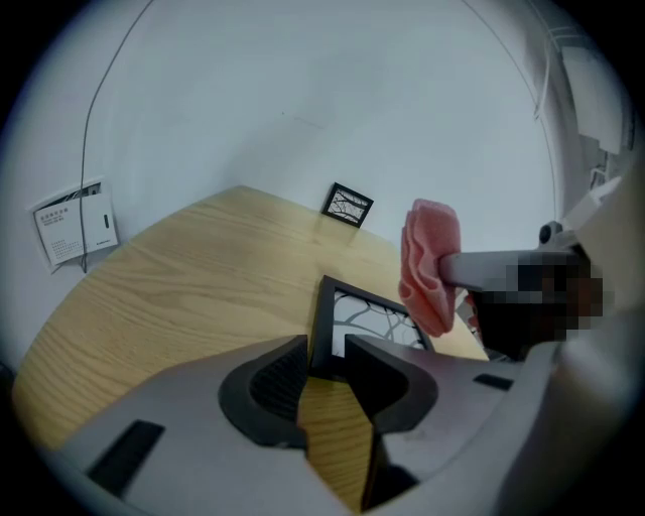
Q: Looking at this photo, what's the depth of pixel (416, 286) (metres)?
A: Approximately 0.098 m.
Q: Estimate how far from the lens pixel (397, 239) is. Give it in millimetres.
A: Approximately 581 mm.
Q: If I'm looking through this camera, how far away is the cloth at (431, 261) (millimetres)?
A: Approximately 104 mm.
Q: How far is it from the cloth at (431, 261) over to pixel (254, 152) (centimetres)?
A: Approximately 50.6 cm.
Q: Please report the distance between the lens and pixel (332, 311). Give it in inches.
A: Approximately 5.6 in.
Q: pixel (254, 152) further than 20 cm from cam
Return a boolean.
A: True
